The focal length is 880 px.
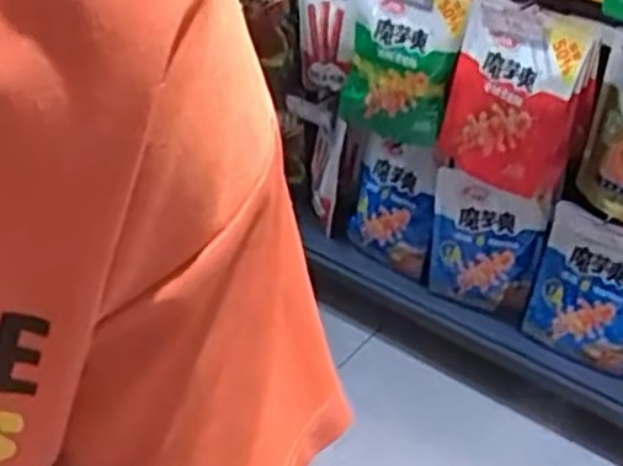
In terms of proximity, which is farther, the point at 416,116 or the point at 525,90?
the point at 416,116

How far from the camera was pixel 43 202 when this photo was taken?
8.18 inches

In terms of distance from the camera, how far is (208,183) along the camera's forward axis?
9.27 inches

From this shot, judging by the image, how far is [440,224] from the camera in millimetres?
1535

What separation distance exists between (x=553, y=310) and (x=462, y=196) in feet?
0.815

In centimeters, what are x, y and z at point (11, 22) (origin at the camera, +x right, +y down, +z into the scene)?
(-6.4, -4.5, 19.7)

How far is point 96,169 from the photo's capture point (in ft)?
0.678

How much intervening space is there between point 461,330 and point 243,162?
1349mm

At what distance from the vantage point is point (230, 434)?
287mm

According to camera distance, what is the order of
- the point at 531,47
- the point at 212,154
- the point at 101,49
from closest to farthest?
1. the point at 101,49
2. the point at 212,154
3. the point at 531,47

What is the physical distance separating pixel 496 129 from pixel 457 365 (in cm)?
43.7

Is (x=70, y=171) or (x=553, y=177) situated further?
(x=553, y=177)

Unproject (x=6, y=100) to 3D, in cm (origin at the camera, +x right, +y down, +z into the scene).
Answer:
(-6.6, -2.9, 19.9)

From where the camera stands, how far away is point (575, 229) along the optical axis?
4.542 ft

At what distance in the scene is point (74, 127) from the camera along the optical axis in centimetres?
20.2

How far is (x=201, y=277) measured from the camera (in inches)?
9.68

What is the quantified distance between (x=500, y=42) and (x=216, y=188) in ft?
3.864

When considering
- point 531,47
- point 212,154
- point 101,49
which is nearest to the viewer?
point 101,49

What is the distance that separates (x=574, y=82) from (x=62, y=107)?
1.197 meters

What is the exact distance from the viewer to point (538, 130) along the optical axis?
4.478 feet

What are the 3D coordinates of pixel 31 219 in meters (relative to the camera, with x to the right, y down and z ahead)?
(-0.065, -0.003, 0.209)

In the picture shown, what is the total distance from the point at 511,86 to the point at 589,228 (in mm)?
254
